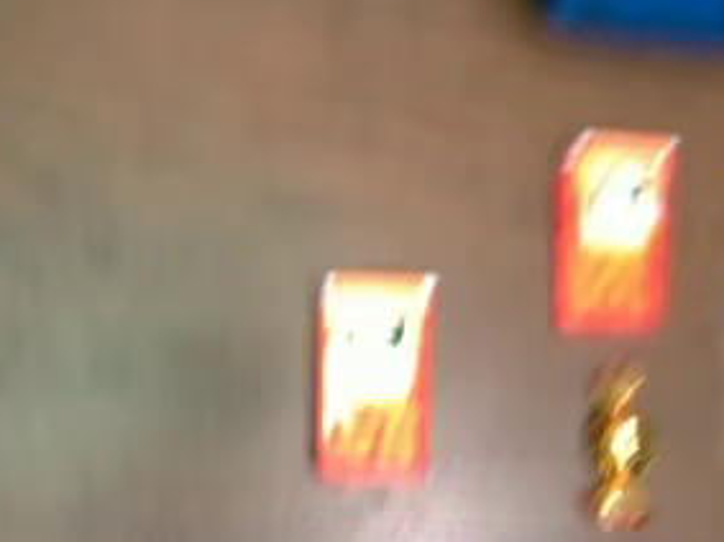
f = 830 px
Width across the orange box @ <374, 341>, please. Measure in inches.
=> Looks like 1.6 in.
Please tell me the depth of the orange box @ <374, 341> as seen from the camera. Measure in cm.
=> Roughly 29.1 cm.
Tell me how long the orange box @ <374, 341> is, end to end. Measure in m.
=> I make the orange box @ <374, 341> about 0.073 m.
